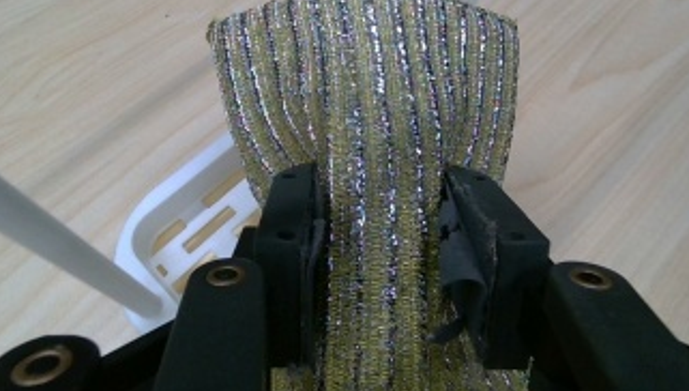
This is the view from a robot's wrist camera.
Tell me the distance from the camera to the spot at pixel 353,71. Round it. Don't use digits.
ten centimetres

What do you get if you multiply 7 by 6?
Forty-two

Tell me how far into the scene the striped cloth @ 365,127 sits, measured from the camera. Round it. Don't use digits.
ten centimetres

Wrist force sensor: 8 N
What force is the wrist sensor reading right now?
The wrist force sensor reads 8 N.

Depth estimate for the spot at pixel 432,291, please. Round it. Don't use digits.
nine centimetres

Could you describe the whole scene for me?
Two black gripper fingers reach in from the bottom of the view and pinch a ribbed, glittery fabric with yellow-green and silvery stripes. Behind it on the left is a white plastic object with slots and a pale rod. The surface below is light-coloured with a wood grain.

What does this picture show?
A black two-fingered gripper is holding a piece of sparkly, striped yellow-green fabric above a pale wood-grain surface.

